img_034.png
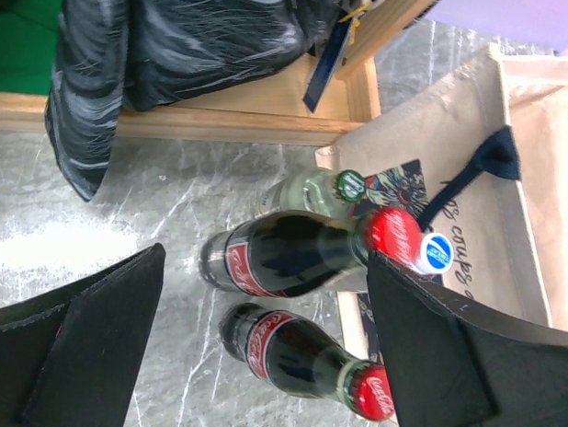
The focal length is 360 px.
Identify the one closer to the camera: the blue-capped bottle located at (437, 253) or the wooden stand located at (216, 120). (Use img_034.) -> the blue-capped bottle
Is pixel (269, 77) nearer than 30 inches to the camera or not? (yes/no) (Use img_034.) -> yes
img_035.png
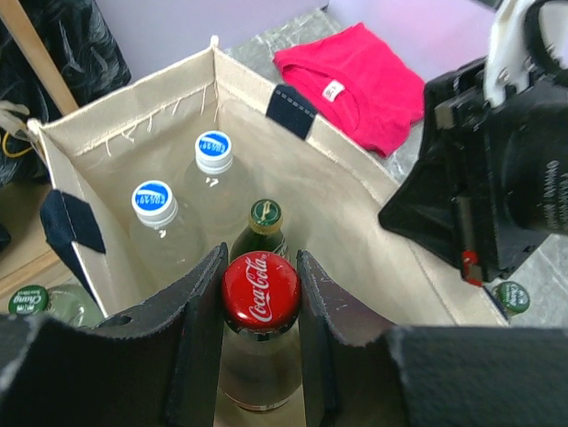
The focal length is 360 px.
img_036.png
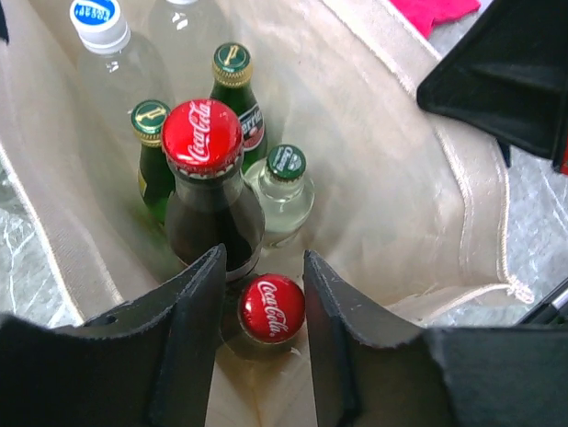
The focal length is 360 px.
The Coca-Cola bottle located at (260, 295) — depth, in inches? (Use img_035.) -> about 3.7 inches
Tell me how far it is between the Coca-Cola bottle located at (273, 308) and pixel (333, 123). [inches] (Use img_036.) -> about 6.8 inches
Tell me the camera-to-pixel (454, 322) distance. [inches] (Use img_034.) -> about 3.1 inches
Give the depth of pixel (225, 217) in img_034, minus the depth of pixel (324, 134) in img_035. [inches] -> 6.1 inches
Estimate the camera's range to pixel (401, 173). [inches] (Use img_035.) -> about 22.2 inches
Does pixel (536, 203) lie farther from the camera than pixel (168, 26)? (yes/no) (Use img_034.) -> yes
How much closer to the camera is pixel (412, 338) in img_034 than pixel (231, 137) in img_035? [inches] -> 9.3 inches
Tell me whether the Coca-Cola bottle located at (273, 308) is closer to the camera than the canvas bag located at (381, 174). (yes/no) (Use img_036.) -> yes
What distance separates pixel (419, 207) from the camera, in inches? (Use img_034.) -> about 13.4 inches
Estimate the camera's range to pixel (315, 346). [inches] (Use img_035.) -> about 1.3 inches
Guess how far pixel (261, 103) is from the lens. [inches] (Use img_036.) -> about 13.7 inches
